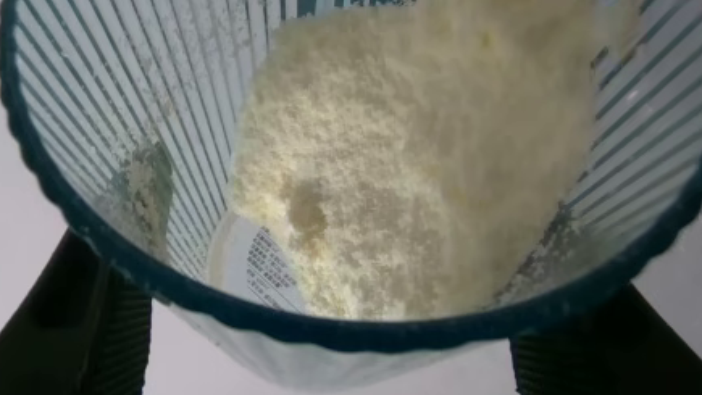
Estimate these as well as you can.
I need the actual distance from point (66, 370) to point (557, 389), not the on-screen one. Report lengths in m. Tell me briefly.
As the crow flies, point (66, 370) to point (557, 389) is 0.077 m.
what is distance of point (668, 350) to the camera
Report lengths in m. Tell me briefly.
Point (668, 350) has a depth from the camera of 0.083 m.
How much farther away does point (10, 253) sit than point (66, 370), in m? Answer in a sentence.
The front-to-back separation from point (66, 370) back to point (10, 253) is 0.316 m.
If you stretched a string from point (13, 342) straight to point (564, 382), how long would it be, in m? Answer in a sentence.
The segment joining point (13, 342) and point (564, 382) has a length of 0.085 m.
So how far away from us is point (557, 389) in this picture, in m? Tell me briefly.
The distance from the camera to point (557, 389) is 0.091 m.
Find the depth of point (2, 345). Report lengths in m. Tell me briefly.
The depth at point (2, 345) is 0.068 m.
